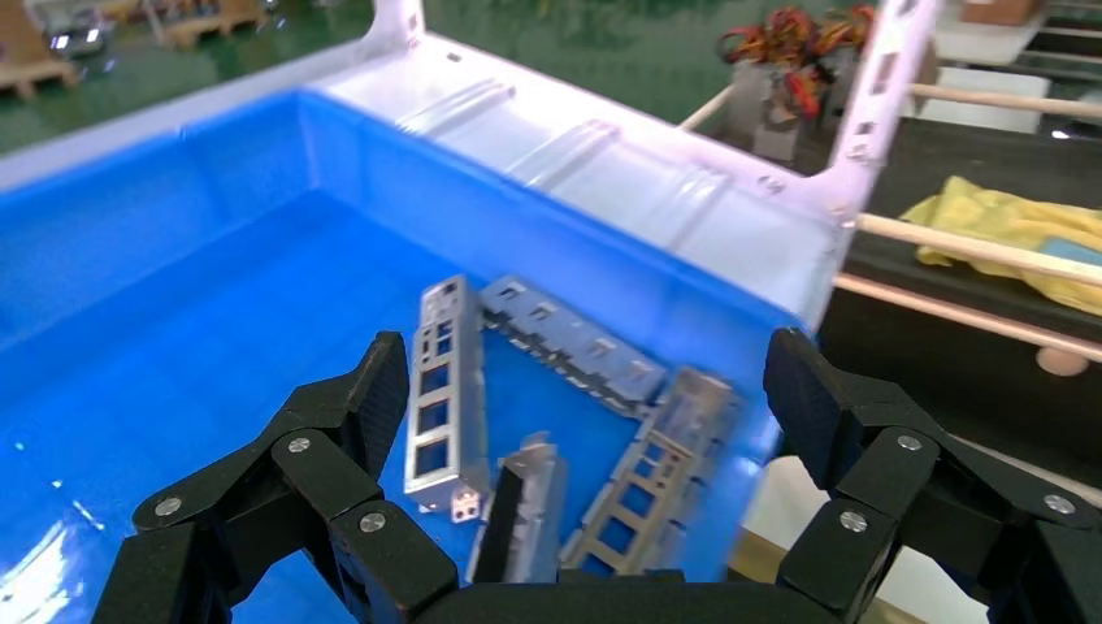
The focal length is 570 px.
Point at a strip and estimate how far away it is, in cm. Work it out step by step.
Pixel: (517, 521)
Opposite edges: (491, 506), (562, 512)
Span in the image = √((562 − 491)² + (512 − 506)²) = 71 px
Physical span ≈ 3.0 cm
Depth = focal length × physical span / span in the image = 570 × 3.0 / 71 = 24.1 cm
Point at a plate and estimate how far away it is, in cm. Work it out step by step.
Pixel: (573, 343)
Opposite edges: (484, 288), (654, 399)
Span in the image = √((654 − 484)² + (399 − 288)²) = 203 px
Physical span ≈ 11.6 cm
Depth = focal length × physical span / span in the image = 570 × 11.6 / 203 = 32.6 cm
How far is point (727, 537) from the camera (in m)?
0.190
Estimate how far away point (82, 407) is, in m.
0.269
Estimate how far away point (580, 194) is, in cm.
45.5
